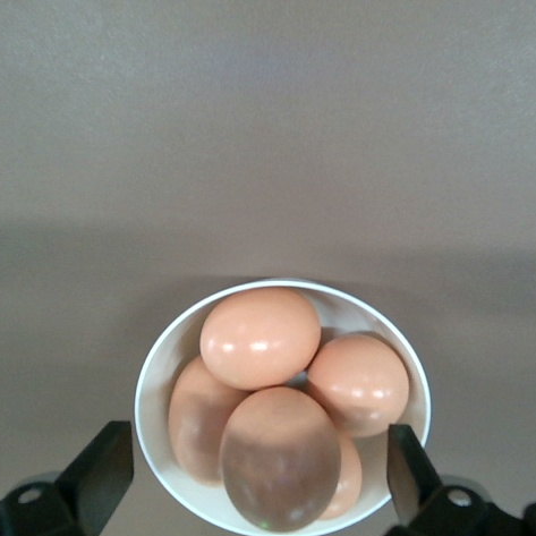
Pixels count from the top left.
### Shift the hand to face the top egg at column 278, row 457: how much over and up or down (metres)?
0.006 m to the right, then 0.001 m down

